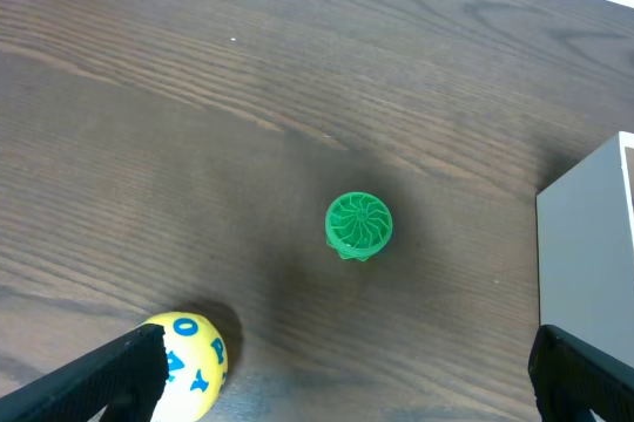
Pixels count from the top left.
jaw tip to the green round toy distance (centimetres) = 19.9
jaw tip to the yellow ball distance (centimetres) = 15.0
